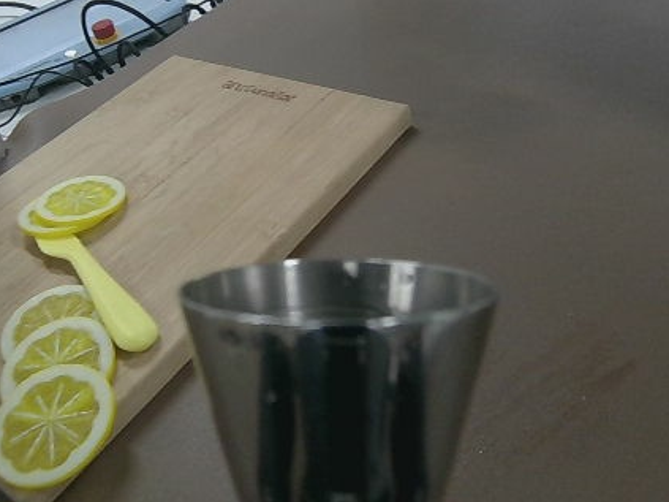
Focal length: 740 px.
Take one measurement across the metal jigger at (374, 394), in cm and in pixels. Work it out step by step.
Actual size ≈ 3.6 cm
Endpoints: (209, 394), (468, 394)
Size in the image = 468 - 209 = 259 px
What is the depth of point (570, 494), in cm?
28.7
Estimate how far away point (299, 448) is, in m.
0.096
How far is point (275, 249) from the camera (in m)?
0.420
